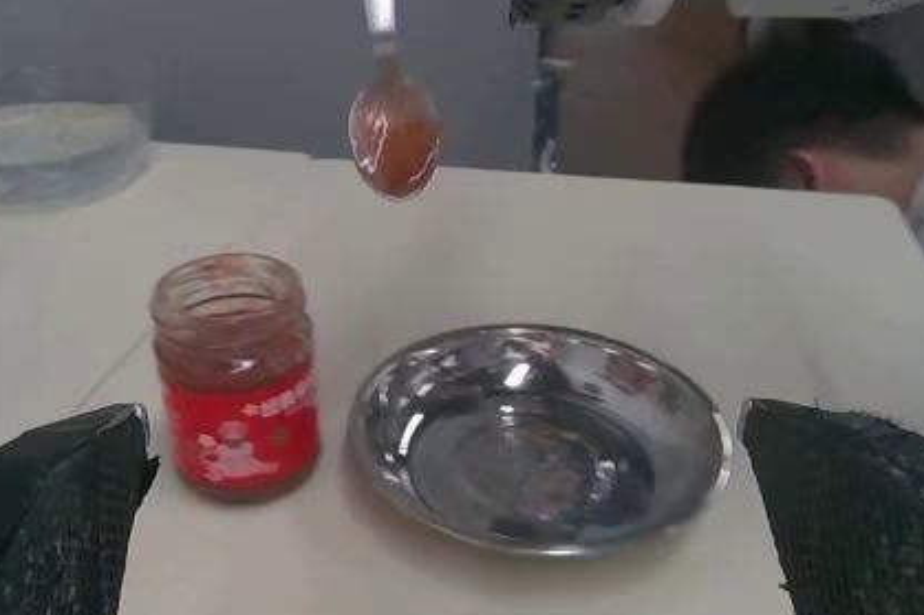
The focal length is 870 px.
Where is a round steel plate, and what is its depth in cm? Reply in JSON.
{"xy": [541, 441], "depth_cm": 34.2}
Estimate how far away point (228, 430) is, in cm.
30.4
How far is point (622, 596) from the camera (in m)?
0.283
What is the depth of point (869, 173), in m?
0.818
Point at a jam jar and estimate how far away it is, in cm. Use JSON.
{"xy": [232, 325], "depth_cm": 28.6}
